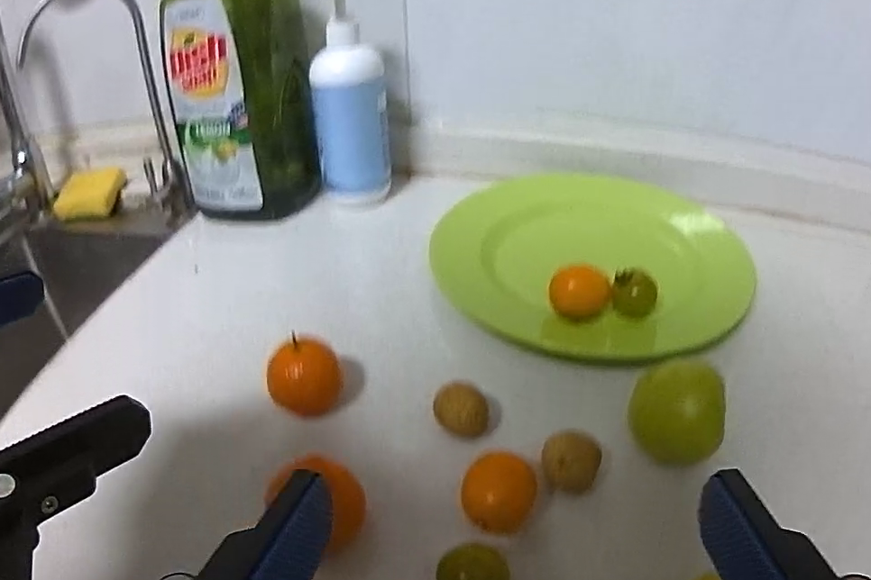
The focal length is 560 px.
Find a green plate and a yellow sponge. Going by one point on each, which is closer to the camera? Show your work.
Green plate: at (500, 242), depth ≈ 39.5 cm
Yellow sponge: at (90, 194), depth ≈ 47.7 cm
Compare the depths: 39.5 < 47.7
Closer: green plate
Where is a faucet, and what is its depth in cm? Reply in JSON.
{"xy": [170, 185], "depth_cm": 44.3}
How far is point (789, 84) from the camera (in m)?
0.40
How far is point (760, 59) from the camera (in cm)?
39.4
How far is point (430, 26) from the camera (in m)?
0.42
